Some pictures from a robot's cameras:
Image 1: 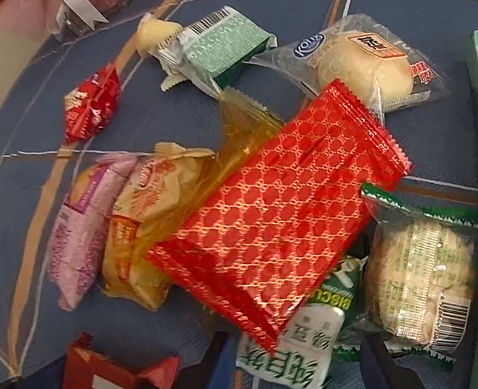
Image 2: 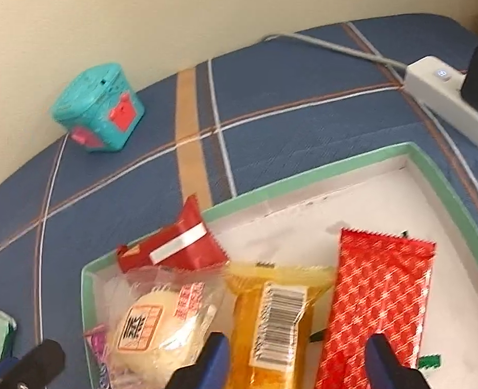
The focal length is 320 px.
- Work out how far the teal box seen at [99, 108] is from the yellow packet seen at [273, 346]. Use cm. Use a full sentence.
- In the real scene, the teal box seen at [99, 108] and the yellow packet seen at [273, 346] are separated by 29.4 centimeters, point to point.
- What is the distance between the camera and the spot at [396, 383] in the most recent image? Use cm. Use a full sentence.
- From the look of it, the spot at [396, 383] in the most recent image is 6.8 centimeters from the camera.
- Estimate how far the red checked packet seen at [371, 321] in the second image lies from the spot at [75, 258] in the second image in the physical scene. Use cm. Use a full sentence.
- Between the spot at [75, 258] in the second image and the red checked packet seen at [371, 321] in the second image, the distance is 27.9 centimeters.
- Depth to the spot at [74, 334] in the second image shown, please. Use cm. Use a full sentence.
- The depth of the spot at [74, 334] in the second image shown is 24.7 centimeters.
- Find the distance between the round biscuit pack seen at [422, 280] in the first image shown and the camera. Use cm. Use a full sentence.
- Looking through the camera, the round biscuit pack seen at [422, 280] in the first image shown is about 10.5 centimeters away.
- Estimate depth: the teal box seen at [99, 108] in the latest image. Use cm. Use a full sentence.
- The distance from the camera to the teal box seen at [99, 108] in the latest image is 31.3 centimeters.
